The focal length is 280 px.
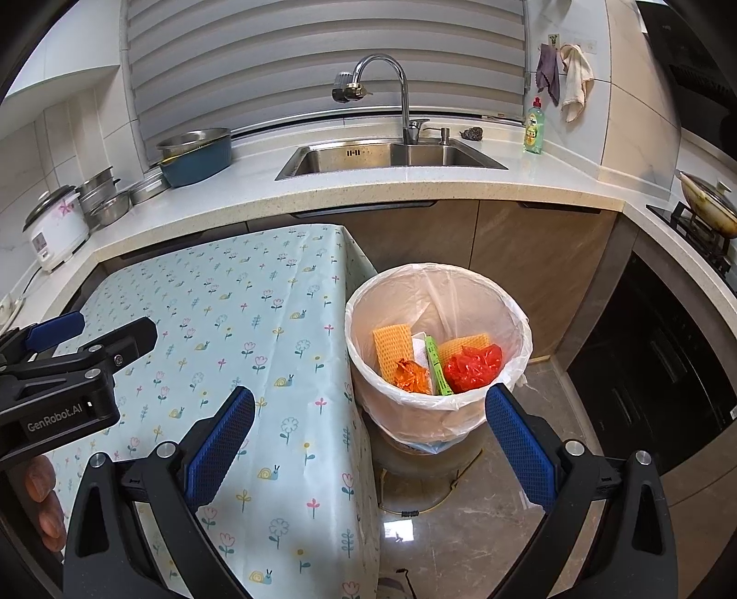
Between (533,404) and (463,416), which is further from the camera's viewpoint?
(533,404)

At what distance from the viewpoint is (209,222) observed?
0.51m

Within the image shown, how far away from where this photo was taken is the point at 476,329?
0.46 meters

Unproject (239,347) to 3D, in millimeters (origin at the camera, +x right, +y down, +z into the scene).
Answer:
(-156, 44, 314)

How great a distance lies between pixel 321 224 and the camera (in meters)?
0.54

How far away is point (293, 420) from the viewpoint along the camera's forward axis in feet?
0.80

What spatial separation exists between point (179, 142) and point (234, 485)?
1.06 meters

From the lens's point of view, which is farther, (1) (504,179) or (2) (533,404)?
(2) (533,404)

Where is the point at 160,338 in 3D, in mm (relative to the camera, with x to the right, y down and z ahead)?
(-306, 41, 333)

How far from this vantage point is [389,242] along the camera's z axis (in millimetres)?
617

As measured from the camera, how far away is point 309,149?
0.86 m

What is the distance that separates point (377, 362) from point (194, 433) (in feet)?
1.32

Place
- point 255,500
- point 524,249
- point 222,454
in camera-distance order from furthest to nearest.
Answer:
1. point 524,249
2. point 255,500
3. point 222,454

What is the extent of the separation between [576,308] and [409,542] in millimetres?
971

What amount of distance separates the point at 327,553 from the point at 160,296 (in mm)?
479

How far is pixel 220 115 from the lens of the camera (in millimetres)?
807

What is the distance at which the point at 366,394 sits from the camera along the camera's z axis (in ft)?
1.12
